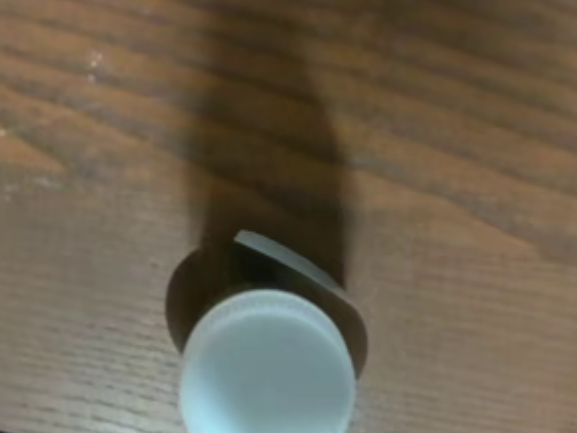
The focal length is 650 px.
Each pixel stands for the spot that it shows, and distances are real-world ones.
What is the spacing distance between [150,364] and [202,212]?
53mm

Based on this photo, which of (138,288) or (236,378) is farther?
(138,288)

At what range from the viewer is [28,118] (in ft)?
0.691

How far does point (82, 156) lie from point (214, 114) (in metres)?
0.045

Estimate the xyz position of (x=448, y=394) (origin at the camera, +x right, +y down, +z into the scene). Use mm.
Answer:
(54, 60, 217)

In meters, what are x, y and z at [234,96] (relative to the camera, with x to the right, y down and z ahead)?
(-0.018, -0.039, 0.212)

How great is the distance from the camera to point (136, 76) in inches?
8.32

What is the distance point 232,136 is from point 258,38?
3.3 centimetres

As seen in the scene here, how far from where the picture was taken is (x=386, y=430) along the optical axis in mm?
217

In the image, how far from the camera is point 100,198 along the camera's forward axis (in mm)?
212

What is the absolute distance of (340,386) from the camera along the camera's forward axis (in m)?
0.106

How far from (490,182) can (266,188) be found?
7.4 cm

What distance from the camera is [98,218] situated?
0.696ft

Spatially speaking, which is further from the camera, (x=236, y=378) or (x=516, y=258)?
(x=516, y=258)

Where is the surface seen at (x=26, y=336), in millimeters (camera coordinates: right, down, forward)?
(-87, 40, 212)

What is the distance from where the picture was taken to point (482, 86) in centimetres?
21.5

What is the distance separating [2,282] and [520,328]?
173 millimetres

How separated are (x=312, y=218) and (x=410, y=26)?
70mm

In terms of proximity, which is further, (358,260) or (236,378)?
(358,260)

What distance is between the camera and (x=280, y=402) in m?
0.105

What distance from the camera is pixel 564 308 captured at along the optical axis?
0.714 feet
